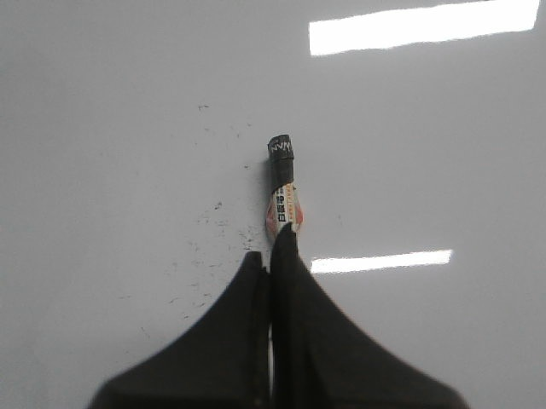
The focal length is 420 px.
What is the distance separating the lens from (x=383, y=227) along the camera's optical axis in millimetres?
346

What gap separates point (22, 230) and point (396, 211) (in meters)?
0.312

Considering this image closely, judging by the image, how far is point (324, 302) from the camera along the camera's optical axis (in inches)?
3.55

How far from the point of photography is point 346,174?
1.174 feet

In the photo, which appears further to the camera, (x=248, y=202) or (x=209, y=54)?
(x=209, y=54)

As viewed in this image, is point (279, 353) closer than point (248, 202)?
Yes

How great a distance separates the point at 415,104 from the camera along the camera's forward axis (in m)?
0.371

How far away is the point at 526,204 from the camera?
0.346 m

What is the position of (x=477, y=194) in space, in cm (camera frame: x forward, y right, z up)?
(35.0, 16.9, -0.8)

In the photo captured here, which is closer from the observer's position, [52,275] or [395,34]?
[52,275]

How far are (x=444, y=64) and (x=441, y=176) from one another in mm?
105

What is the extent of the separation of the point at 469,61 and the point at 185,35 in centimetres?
26.1

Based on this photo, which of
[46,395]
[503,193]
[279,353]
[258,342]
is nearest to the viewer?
[258,342]

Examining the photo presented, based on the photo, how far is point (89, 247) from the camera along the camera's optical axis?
0.348 metres

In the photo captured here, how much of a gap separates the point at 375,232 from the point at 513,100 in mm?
170

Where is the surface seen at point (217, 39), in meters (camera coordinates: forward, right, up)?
(0.393, -0.053, 0.137)

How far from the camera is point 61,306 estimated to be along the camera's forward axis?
13.26 inches

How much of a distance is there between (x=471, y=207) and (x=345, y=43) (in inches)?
7.18

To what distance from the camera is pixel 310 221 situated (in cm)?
34.9

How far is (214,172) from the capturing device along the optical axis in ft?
1.185

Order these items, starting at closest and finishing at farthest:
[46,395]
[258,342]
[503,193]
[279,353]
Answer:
[258,342] < [279,353] < [46,395] < [503,193]

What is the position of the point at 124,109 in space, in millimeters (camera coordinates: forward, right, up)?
(378, -134, 69)

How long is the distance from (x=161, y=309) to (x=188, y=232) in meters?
0.064
